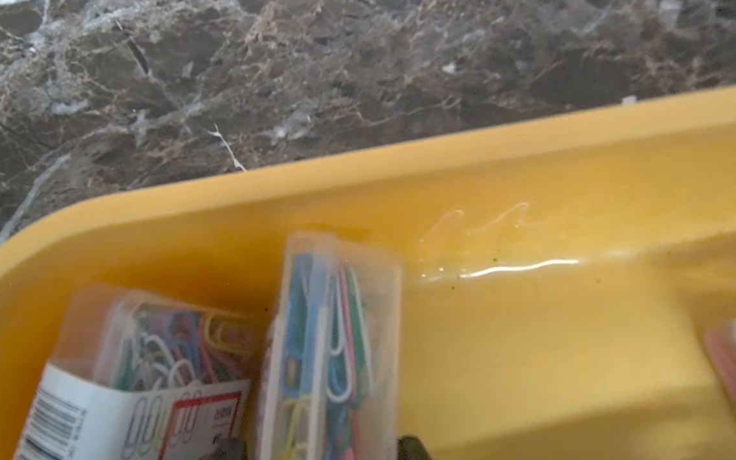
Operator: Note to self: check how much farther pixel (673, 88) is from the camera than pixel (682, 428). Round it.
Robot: 1 in
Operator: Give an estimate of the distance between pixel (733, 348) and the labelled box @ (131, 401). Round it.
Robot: 5 in
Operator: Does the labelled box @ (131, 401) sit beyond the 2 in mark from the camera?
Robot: yes
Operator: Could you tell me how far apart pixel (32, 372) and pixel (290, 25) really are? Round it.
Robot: 5 in
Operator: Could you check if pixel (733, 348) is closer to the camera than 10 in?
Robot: yes
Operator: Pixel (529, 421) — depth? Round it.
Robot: 5 in
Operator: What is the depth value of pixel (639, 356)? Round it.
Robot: 5 in
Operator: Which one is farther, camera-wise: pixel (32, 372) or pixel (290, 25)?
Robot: pixel (290, 25)
